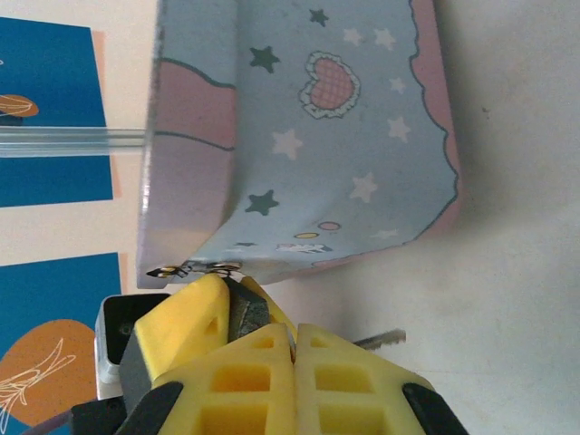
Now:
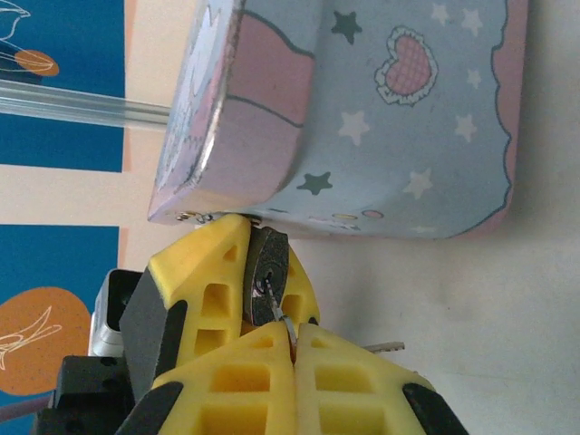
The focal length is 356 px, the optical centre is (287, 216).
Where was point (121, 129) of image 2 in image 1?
[107, 156]
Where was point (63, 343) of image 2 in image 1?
[79, 372]
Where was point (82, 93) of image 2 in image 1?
[65, 127]
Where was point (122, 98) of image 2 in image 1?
[104, 127]
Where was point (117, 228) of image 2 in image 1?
[116, 254]
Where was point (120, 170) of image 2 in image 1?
[111, 197]
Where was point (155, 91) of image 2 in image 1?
[135, 116]
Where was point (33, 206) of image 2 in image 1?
[32, 243]
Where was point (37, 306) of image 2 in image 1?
[50, 340]
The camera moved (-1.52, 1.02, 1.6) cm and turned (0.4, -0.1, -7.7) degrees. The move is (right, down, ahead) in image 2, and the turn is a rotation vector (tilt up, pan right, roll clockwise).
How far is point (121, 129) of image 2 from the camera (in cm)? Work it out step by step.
In image 1: (107, 156)
Lens distortion: small
Corrected for the turn = (107, 156) rotated by (-0.4, 0.1, 7.7) degrees = (117, 135)
Shift in y = 135 − 129 = 6 px, too small to triangulate
Depth ≈ 70.4 cm
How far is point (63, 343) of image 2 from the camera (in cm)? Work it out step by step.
In image 1: (79, 372)
Lens distortion: small
Corrected for the turn = (79, 372) rotated by (-0.4, 0.1, 7.7) degrees = (60, 345)
Shift in x = 60 − 63 = -3 px, too small to triangulate
Depth ≈ 56.8 cm
